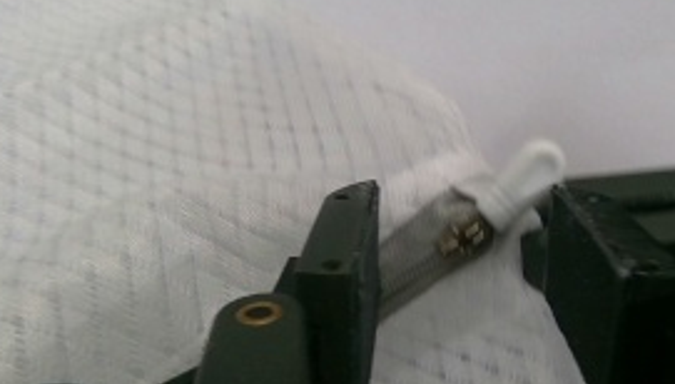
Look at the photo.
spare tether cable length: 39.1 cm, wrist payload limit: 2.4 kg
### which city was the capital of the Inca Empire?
Cusco was the capital of the Inca Empire.

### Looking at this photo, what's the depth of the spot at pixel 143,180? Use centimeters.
About 15.8 centimeters

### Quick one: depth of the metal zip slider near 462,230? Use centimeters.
About 15.4 centimeters

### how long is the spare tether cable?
39.1 cm

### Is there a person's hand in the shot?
No, there's no hand in view.

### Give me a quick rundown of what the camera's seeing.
Two black gripper jaws are open on either side of a zipper with a white pull loop. The zipper runs along a white, mesh-textured fabric item, and the background is a plain pale surface.

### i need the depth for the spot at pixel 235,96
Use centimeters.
About 18.5 centimeters

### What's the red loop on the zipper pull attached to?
The loop is white, not red, and it's attached to the zipper's slider.

